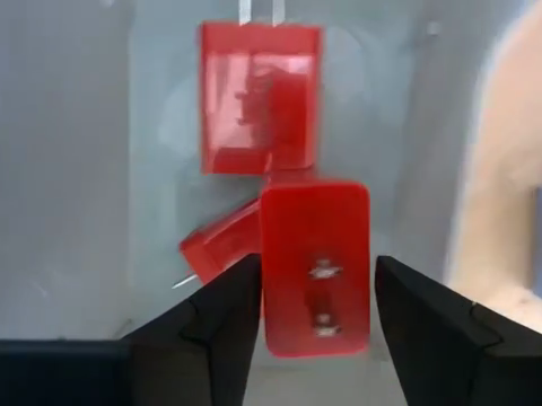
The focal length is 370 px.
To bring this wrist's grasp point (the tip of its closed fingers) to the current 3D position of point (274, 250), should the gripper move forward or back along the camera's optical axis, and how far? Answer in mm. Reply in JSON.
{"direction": "back", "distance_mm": 17}

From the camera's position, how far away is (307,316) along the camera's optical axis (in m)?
0.093

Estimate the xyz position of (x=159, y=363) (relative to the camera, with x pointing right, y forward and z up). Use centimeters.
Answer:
(-1.3, 4.1, -1.8)

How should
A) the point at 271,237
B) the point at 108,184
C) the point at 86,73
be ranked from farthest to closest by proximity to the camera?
the point at 108,184 > the point at 86,73 > the point at 271,237

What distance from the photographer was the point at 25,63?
0.104 meters

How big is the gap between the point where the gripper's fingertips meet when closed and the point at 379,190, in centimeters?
7.6

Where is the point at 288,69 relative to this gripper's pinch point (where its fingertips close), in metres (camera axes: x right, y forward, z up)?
(-0.008, 0.023, 0.068)

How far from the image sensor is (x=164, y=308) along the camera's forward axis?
183 millimetres

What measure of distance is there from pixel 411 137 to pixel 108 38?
0.438 ft

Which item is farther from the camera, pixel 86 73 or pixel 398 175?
pixel 398 175

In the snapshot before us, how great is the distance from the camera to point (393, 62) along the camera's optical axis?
15.9 cm

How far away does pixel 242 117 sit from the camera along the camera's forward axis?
0.136 meters

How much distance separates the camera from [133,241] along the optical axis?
6.96 inches

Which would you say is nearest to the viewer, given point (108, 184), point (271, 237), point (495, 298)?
point (271, 237)

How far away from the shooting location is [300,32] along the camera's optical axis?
0.129m

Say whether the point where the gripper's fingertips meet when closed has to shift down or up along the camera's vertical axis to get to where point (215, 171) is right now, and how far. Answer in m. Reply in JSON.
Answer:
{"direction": "up", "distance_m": 0.032}

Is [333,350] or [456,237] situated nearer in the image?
[333,350]

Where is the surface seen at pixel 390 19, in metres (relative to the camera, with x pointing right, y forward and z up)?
(0.051, 0.156, 0.079)

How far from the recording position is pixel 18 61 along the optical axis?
0.333 ft

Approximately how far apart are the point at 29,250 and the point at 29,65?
54mm

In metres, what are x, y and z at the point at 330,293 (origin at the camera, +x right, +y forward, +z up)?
(0.015, 0.093, -0.023)

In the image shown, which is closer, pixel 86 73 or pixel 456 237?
pixel 86 73

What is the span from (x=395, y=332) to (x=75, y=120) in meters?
0.124

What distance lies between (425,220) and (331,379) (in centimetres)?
9.6

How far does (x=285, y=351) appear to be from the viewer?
94 mm

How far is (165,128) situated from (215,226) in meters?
0.053
